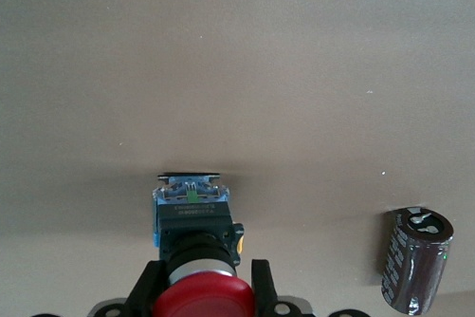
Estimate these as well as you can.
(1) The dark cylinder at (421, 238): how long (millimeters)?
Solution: The object referred to as the dark cylinder at (421, 238) is roughly 66 millimeters long.
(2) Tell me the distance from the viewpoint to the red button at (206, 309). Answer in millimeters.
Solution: The red button at (206, 309) lies at roughly 128 millimeters from the camera.
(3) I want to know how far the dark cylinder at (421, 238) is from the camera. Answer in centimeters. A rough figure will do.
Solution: Measured from the camera, the dark cylinder at (421, 238) is 20 centimeters away.
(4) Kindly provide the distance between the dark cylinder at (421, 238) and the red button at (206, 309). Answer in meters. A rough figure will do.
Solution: The direct distance between the dark cylinder at (421, 238) and the red button at (206, 309) works out to 0.14 meters.
